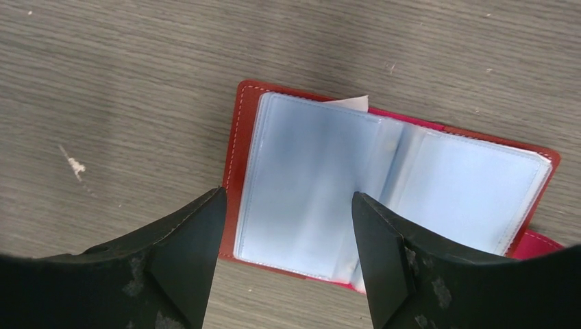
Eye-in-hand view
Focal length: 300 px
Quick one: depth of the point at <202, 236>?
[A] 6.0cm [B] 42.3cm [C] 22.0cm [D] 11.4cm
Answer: D
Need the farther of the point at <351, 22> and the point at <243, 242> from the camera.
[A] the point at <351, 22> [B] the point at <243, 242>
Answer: B
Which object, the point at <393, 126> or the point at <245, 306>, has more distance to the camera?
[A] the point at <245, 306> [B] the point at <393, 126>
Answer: A
